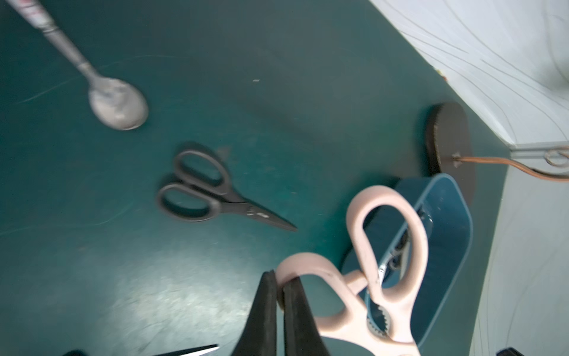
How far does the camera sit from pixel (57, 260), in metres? Estimated at 0.178 m.
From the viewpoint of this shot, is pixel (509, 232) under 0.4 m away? No.
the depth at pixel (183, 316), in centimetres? Roughly 22.2 cm.
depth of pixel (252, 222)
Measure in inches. 9.8 in from the camera.
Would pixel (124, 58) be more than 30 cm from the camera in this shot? No.
